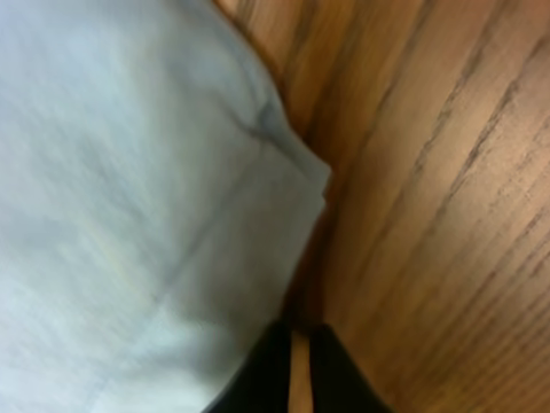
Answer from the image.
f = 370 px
Distance of the cloth at (131, 177) from the lens in inches? A rough figure will do. Use a full sentence.
=> The distance between the lens and the cloth at (131, 177) is 3 inches.
Is the cloth at (131, 177) on the gripper's right or left side? Use a full sentence.
=> The lateral correction needed for the cloth at (131, 177) is to the left.
